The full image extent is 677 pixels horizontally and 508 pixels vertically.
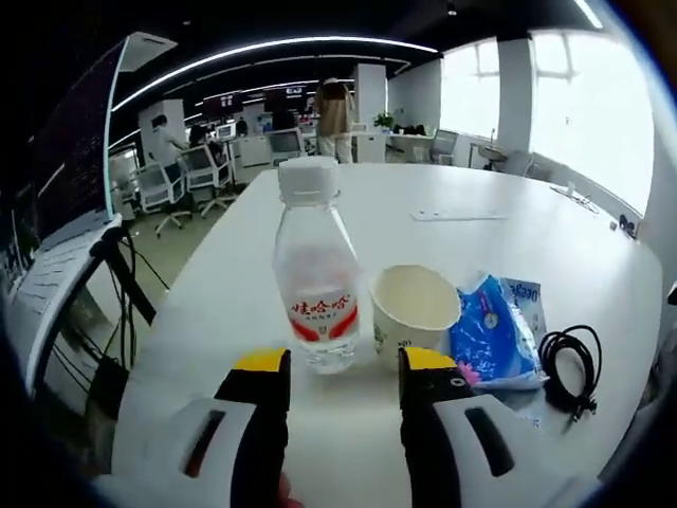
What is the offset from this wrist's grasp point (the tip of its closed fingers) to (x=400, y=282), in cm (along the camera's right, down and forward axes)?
(4.9, -2.5, 6.0)

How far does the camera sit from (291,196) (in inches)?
3.97

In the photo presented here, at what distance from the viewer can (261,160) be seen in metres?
4.746

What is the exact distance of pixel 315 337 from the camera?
0.455 feet

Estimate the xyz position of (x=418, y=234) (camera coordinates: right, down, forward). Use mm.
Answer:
(134, -33, 394)

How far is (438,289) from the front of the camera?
17.5cm

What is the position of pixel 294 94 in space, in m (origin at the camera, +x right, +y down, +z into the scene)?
(-0.716, -2.212, 2.509)

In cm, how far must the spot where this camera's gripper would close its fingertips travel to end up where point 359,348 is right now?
9.5

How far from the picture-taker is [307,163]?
97 millimetres

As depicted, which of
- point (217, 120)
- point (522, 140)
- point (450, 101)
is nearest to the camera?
point (522, 140)

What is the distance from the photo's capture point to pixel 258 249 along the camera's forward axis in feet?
1.189

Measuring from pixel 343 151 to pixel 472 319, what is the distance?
255.6cm

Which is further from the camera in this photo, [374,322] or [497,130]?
[497,130]

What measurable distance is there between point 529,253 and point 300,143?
8.021 ft

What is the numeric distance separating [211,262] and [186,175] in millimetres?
2607

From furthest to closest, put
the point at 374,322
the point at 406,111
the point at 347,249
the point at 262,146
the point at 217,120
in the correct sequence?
the point at 406,111 → the point at 262,146 → the point at 217,120 → the point at 374,322 → the point at 347,249

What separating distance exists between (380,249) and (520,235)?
0.347 metres

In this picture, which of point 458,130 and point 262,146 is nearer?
point 458,130

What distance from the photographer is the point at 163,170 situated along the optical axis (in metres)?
1.783

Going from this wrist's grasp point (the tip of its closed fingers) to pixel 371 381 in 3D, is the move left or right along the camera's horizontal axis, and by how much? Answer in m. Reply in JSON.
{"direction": "right", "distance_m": 0.026}

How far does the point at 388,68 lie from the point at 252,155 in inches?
178.33

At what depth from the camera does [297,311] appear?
0.125m

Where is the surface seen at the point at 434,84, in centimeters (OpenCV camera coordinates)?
(194.7, -369.1, 358.4)

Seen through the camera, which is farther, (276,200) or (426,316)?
(276,200)

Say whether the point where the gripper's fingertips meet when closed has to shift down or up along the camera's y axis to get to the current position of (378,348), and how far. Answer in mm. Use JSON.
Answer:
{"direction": "down", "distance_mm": 34}

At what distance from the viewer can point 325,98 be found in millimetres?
2057

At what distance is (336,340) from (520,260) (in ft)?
1.215
